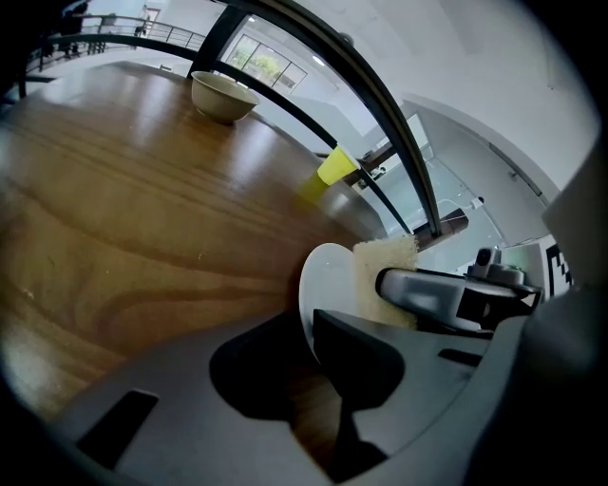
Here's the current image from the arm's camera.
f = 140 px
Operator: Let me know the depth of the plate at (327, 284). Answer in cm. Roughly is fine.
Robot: 15 centimeters
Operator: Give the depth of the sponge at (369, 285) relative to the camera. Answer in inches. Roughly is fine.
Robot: 4 inches
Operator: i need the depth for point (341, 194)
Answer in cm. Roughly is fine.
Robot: 35 centimeters
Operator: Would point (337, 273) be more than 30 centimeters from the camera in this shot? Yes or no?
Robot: No
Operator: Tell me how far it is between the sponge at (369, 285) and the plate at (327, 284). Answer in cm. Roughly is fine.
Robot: 5 centimeters
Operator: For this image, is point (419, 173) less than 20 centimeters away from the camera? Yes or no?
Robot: No
